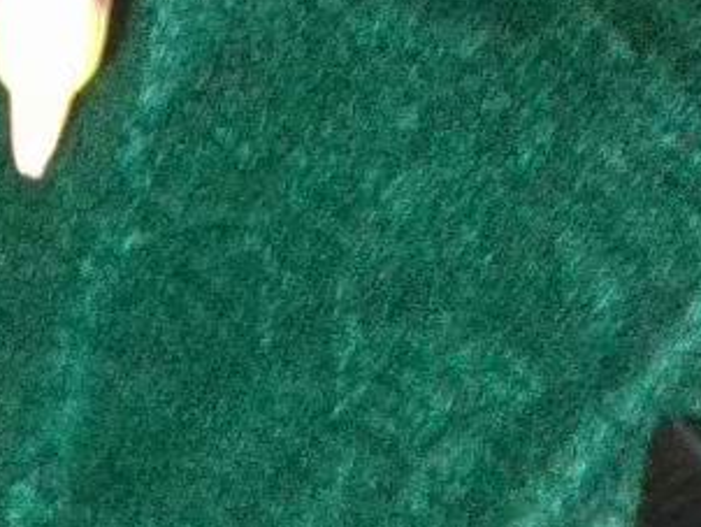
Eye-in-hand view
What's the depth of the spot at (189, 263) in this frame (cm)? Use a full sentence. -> Measured from the camera, the spot at (189, 263) is 35.4 centimeters away.
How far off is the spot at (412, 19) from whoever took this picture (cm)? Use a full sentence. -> Measured from the camera, the spot at (412, 19) is 35.5 centimeters away.
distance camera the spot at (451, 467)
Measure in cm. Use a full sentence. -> The depth of the spot at (451, 467) is 37.7 centimeters.
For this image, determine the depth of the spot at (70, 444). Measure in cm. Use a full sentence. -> From the lens, the spot at (70, 444) is about 35.6 centimeters away.
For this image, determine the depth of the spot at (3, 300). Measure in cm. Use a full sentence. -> The spot at (3, 300) has a depth from the camera of 34.6 centimeters.
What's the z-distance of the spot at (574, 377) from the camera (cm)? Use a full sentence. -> The distance between the lens and the spot at (574, 377) is 38.0 centimeters.
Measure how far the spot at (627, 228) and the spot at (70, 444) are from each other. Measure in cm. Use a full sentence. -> As the crow flies, the spot at (627, 228) to the spot at (70, 444) is 15.4 centimeters.
